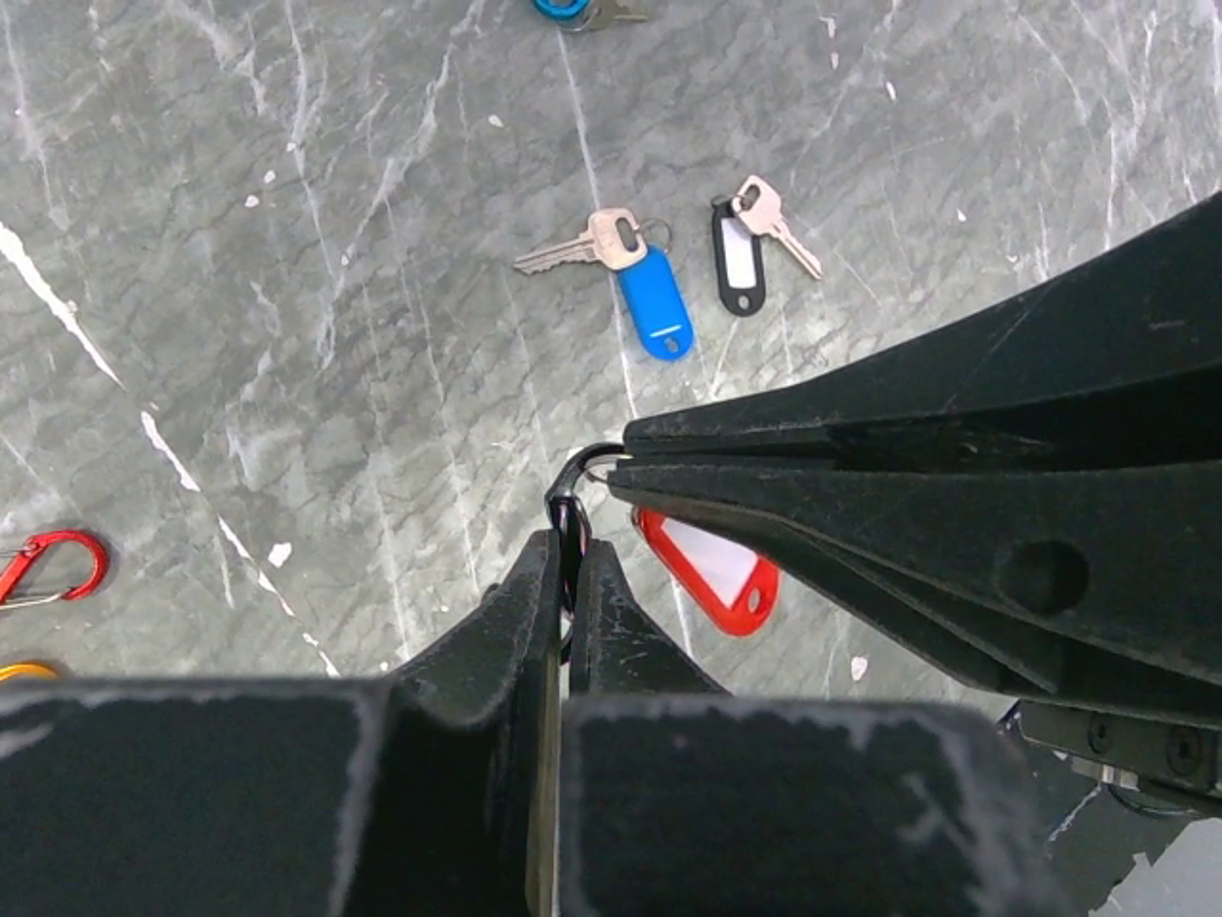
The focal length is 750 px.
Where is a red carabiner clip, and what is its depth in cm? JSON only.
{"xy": [35, 545], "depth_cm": 22.9}
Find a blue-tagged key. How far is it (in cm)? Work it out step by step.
Position in the image: (646, 285)
Opposite edges: (640, 263), (676, 357)
Span in the image = √((676 − 640)² + (357 − 263)²) = 101 px
True span ≈ 4.0 cm
Depth = focal length × true span ÷ span in the image = 750 × 4.0 ÷ 101 = 29.7 cm
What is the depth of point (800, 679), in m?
0.323
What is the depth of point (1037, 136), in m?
0.372
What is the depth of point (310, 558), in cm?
26.0
